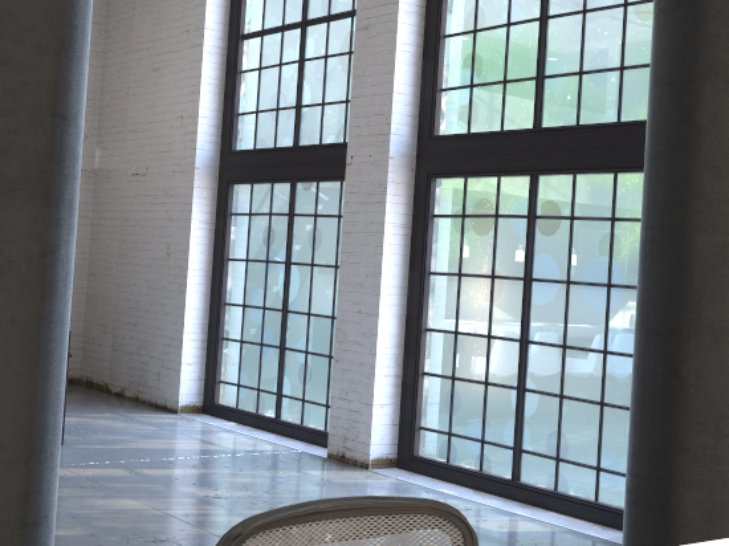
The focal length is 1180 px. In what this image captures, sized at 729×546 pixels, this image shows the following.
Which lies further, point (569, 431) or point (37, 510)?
point (569, 431)

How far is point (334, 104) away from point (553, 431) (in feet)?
12.0

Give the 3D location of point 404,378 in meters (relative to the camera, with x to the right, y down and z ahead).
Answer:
(0.31, 0.79, 8.90)

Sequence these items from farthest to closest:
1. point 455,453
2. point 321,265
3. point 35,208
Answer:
point 321,265
point 455,453
point 35,208

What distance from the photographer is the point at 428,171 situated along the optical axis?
8790 mm

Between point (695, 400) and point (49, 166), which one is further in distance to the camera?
point (695, 400)

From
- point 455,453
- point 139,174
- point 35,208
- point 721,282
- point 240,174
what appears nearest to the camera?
point 35,208

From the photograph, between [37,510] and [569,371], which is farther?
[569,371]

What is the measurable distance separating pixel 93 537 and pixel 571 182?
3688 mm

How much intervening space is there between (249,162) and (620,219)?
14.8 feet

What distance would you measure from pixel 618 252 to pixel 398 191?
2.07 meters

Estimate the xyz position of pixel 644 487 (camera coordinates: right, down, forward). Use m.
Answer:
(1.17, 0.89, 4.88)

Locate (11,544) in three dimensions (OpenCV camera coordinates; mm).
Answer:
(-884, 679, 3024)

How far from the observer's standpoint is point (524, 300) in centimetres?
794

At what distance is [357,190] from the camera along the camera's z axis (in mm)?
9071

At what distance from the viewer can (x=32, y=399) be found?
3048 millimetres

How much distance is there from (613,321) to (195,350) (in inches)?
200

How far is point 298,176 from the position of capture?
33.5 ft

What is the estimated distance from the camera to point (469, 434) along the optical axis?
27.5ft

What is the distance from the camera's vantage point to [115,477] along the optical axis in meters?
7.94

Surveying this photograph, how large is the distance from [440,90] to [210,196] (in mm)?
3304

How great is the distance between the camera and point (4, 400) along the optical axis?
9.80ft

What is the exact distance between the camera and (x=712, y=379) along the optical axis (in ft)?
15.6
